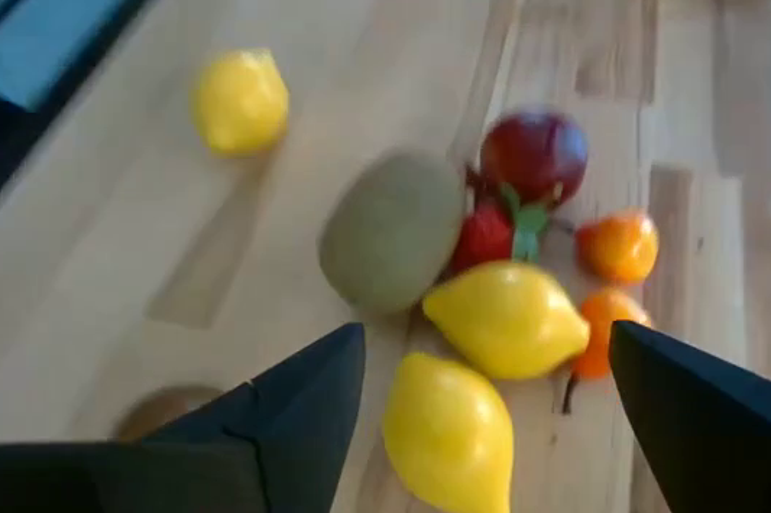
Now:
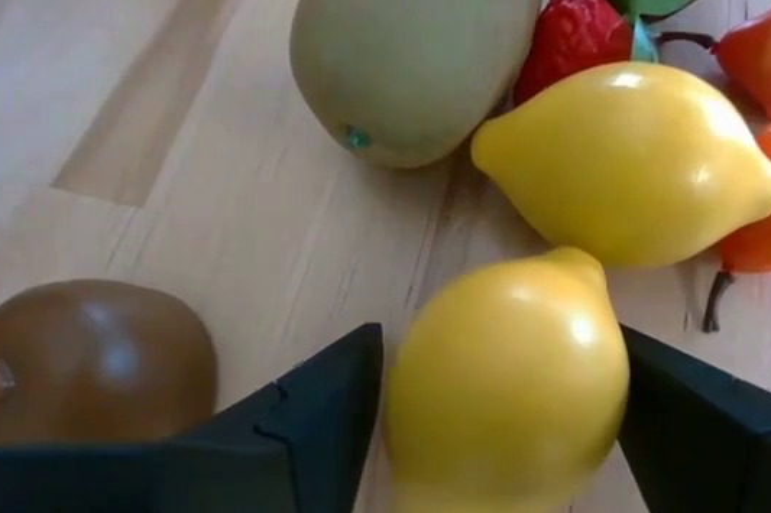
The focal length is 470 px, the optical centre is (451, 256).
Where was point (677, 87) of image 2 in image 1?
[531, 283]
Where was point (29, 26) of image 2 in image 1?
[128, 200]
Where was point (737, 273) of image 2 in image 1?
[583, 377]
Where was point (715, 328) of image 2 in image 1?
[569, 412]
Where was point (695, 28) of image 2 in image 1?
[565, 217]
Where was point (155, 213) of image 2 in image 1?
[217, 334]
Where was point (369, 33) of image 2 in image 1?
[366, 247]
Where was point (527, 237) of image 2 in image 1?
[458, 354]
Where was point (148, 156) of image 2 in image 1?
[212, 295]
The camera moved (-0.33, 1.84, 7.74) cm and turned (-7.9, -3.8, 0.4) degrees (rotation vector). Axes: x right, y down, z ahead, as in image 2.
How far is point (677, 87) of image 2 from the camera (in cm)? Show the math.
Match in image 1: (531, 283)
Lens distortion: small
Without the rotation = (531, 283) rotated by (7.9, 3.8, -0.4) degrees = (564, 217)
Shift in y = 217 - 87 = 130 px
Pixels from centre = 217 - 256 = -39 px
Depth = (focal length * move down - pixels from centre * move ahead) / shift = (470 * 1.84 - (-39) * 7.74) / 130 = (864.8 - (-301.86)) / 130 = 1166.66 / 130 = 9.0 cm
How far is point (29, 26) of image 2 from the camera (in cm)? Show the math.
Match in image 1: (128, 200)
Lens distortion: small
Without the rotation = (128, 200) rotated by (7.9, 3.8, -0.4) degrees = (164, 139)
Shift in x = 164 - 29 = 135 px
Pixels from centre = 164 - 451 = -287 px
Depth = (focal length * move right - pixels from centre * move ahead) / shift = (470 * (-0.33) - (-287) * 7.74) / 135 = (-155.1 - (-2221.38)) / 135 = 2066.28 / 135 = 15.3 cm
